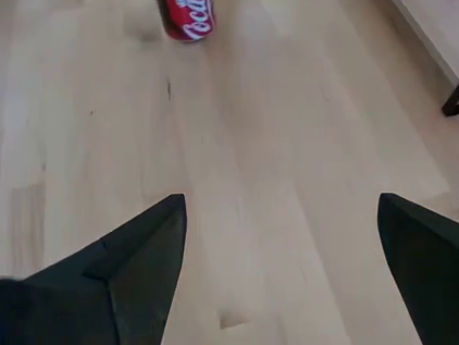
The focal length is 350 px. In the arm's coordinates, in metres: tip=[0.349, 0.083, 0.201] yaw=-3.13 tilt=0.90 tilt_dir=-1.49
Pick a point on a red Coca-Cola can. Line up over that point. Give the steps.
Red Coca-Cola can: pixel (177, 8)
Spot straight below the gripper: (286, 301)
Offset right in the image ~ -0.109 m
Offset up in the image ~ 0.298 m
Image right, in the arm's axes = (cos(yaw), sin(yaw)) = (cos(-3.13), sin(-3.13)) = (-1.000, -0.012)
Image up, in the arm's axes = (-sin(yaw), cos(yaw)) = (0.012, -1.000)
Move = offset right * image right + offset up * image up = -0.109 * (-1.000, -0.012) + 0.298 * (0.012, -1.000) = (0.113, -0.297) m
Target = tip + move = (0.349, 0.083) + (0.113, -0.297) = (0.462, -0.214) m
Distance to move = sqrt(0.113**2 + (-0.297)**2) = 0.318 m
Lined up already (within 0.02 m)? 0.318 >= 0.02, so no
